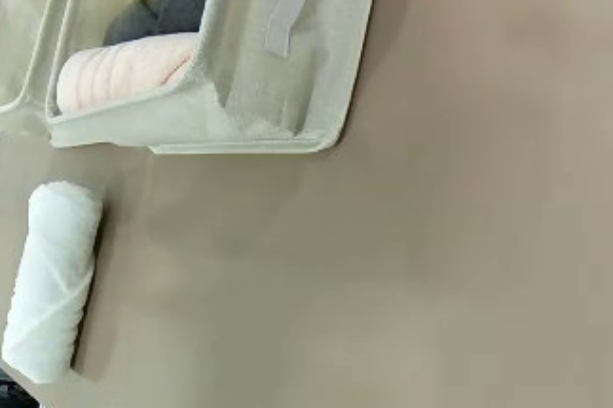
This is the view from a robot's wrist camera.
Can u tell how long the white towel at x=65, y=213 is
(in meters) 0.218 m
